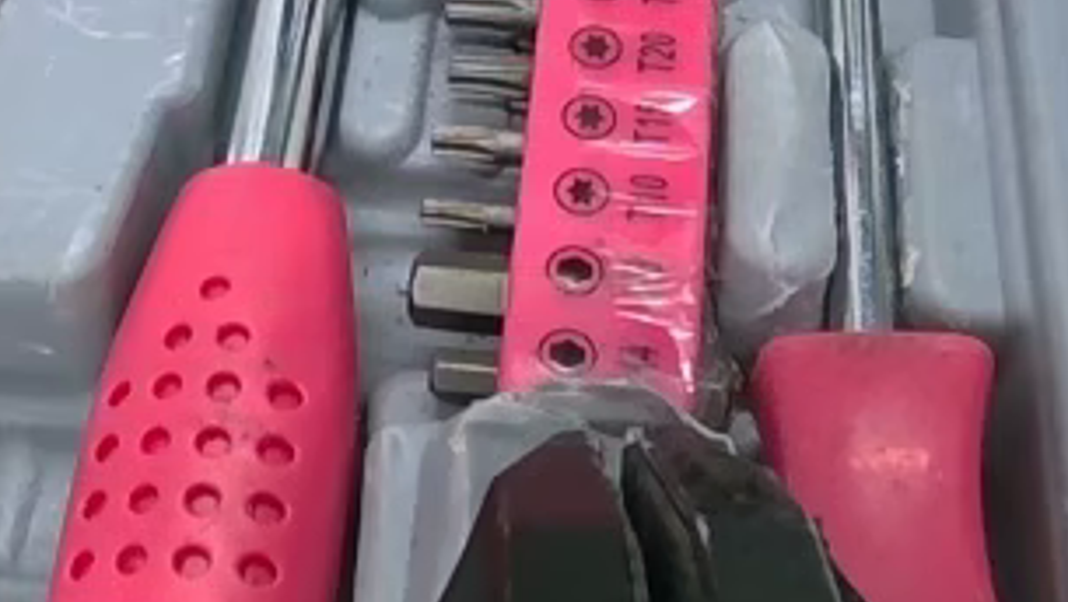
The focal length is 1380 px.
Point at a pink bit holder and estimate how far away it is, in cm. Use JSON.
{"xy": [600, 166], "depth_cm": 11.6}
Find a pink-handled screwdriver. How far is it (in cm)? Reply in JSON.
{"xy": [880, 446], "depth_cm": 10.1}
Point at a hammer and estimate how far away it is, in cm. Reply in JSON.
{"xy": [232, 551], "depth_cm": 9.8}
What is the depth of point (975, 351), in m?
0.105
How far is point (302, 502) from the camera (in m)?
0.102
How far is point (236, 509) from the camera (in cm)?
10.0
